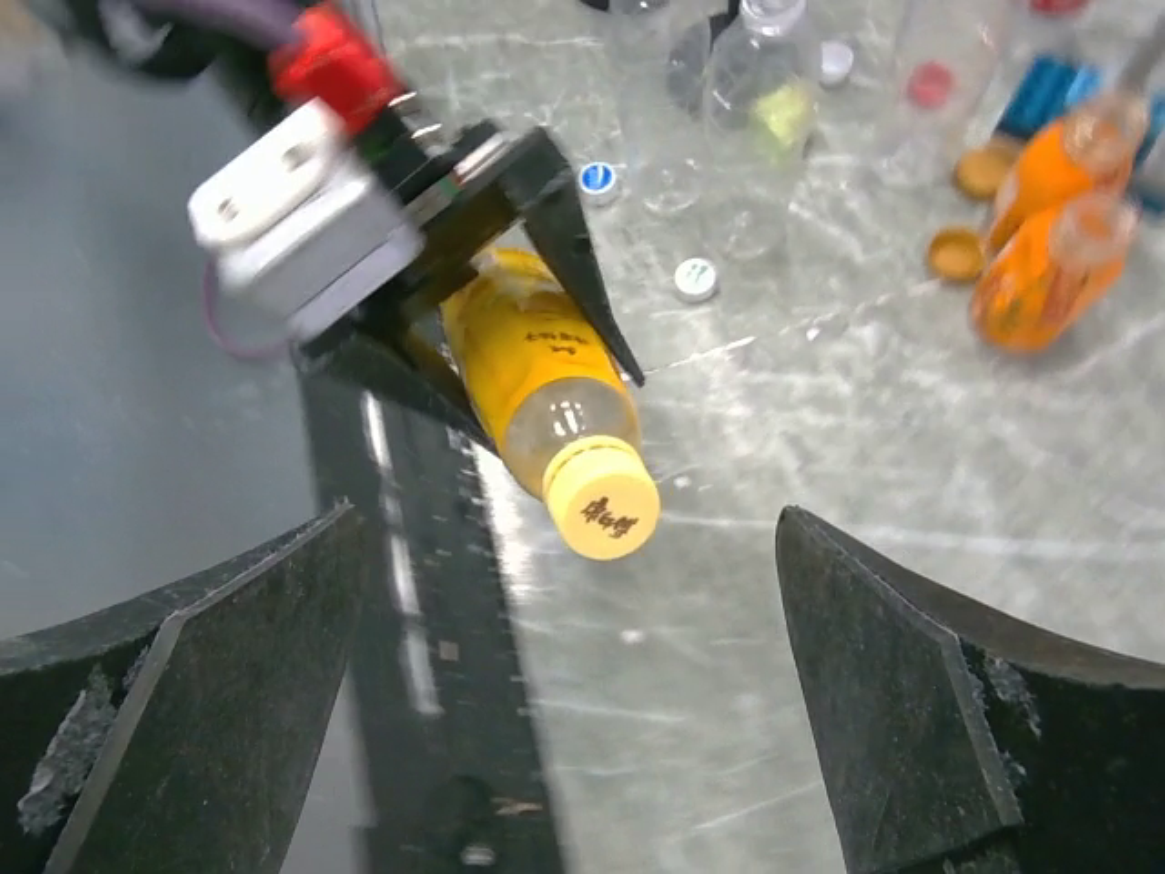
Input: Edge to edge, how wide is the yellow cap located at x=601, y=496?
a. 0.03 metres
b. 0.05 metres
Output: a. 0.03 metres
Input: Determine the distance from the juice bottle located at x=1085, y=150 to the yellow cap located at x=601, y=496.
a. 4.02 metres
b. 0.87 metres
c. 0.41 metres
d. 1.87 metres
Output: c. 0.41 metres
